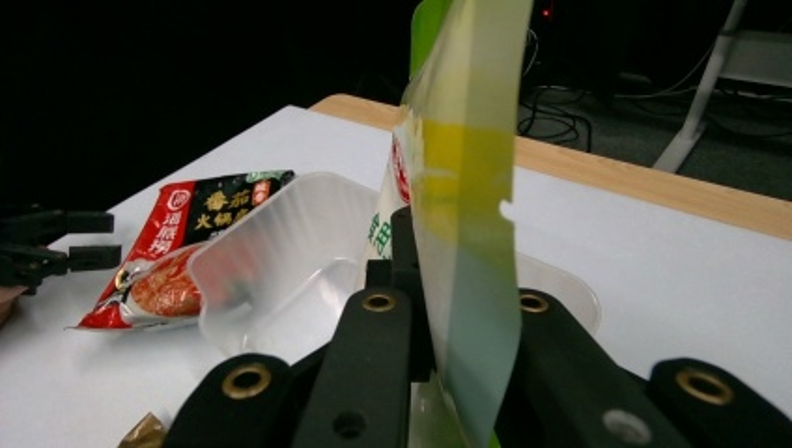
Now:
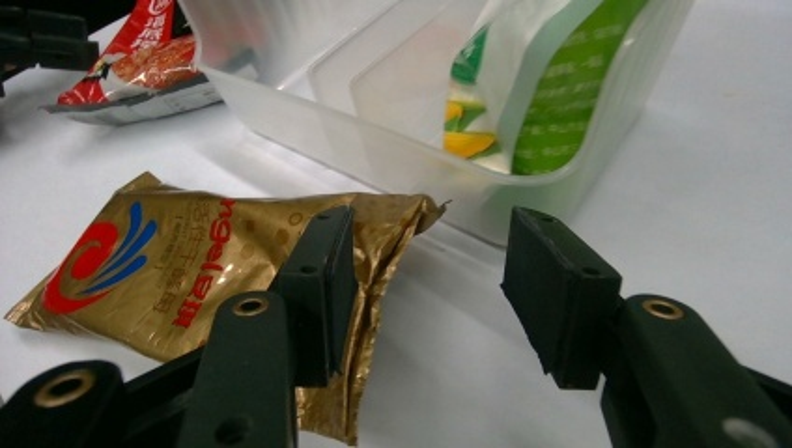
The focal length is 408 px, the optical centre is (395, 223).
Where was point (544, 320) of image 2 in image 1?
on the gripper
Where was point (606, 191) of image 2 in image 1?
out of view
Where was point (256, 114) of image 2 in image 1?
hidden
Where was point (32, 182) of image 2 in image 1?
[48, 389]
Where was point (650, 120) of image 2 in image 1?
hidden
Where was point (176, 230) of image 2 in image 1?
out of view
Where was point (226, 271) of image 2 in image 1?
out of view
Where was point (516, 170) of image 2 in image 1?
out of view
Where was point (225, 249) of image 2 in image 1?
out of view
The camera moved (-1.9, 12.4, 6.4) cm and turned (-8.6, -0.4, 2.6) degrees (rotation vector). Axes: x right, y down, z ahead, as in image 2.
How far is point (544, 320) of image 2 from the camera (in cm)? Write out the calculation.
Match in image 1: it moves with the camera, so can't triangulate
Estimated depth: about 8.3 cm
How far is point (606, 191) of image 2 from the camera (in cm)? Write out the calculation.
Match in image 1: out of view, so can't triangulate
Estimated depth: about 18.0 cm
